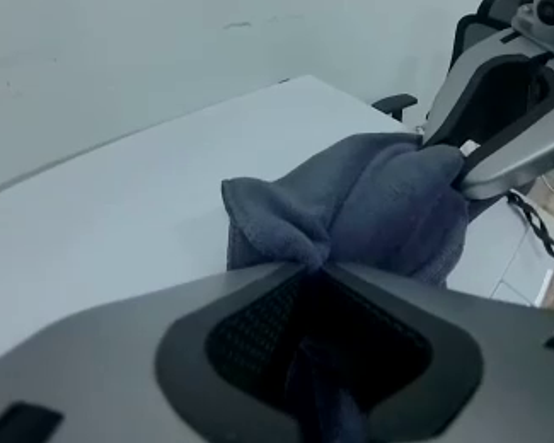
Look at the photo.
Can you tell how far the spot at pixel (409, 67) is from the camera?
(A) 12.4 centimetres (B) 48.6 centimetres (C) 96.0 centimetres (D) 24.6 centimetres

(C) 96.0 centimetres

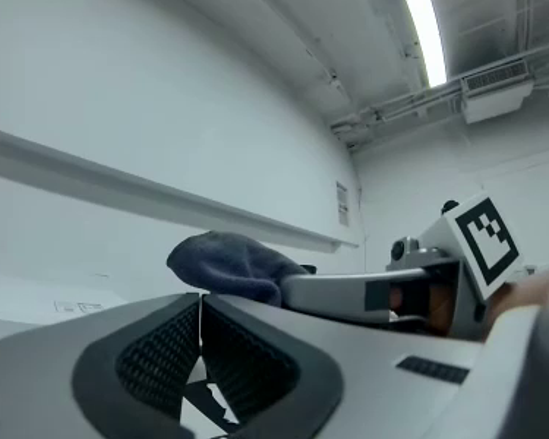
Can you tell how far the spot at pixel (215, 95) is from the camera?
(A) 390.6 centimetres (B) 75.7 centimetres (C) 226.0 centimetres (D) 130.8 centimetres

(D) 130.8 centimetres

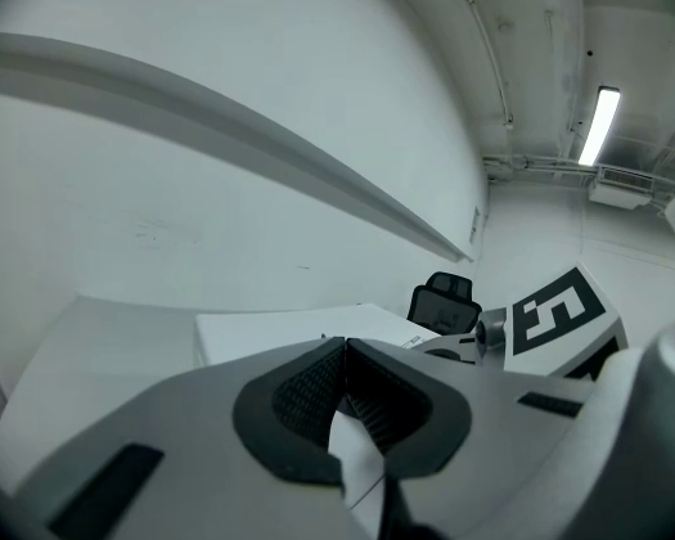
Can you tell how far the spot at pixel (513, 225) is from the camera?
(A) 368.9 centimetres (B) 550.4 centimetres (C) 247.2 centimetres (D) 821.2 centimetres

(C) 247.2 centimetres

